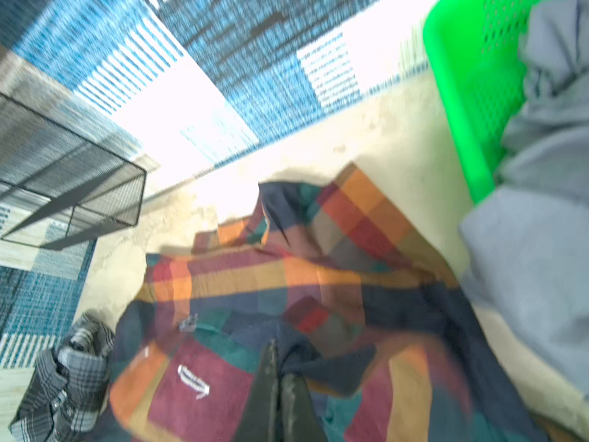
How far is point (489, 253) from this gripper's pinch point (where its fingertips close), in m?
0.159

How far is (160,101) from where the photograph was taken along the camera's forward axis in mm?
423

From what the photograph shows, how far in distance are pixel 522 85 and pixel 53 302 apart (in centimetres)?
103.7

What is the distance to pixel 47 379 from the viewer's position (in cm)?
46.1

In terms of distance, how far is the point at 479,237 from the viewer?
0.176m

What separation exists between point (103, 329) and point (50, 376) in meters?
0.112

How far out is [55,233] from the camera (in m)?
0.671

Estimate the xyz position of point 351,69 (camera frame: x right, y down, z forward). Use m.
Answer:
(0.088, -0.226, 0.400)

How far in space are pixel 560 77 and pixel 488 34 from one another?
0.323 feet

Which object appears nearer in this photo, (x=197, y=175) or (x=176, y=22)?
(x=176, y=22)

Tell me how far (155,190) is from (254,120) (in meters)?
0.344

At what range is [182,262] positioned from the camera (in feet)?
1.428

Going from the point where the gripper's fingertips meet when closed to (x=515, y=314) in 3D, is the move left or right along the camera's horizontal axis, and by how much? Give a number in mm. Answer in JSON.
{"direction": "right", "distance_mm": 142}

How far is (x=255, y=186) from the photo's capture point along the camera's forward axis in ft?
1.512

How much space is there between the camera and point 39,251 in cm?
62.9

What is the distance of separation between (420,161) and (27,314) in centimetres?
92.5

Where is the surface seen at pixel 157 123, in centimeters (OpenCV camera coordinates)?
(-26.8, -17.7, 46.2)

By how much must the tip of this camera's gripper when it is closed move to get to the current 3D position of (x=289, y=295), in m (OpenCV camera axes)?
(-0.001, 0.044, 0.239)

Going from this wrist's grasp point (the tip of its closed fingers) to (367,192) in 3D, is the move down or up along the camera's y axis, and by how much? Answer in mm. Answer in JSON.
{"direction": "up", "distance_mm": 84}

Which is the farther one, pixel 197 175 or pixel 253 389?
pixel 197 175

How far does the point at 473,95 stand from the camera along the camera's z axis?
12.77 inches

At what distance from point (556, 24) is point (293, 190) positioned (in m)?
0.299

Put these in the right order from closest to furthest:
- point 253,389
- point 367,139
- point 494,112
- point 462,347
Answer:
point 253,389 < point 462,347 < point 494,112 < point 367,139

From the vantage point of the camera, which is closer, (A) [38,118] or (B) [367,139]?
(B) [367,139]

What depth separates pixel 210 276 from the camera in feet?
1.317

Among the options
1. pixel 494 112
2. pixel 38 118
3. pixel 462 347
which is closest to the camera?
pixel 462 347

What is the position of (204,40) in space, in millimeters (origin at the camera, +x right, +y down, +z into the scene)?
(-131, -245, 347)
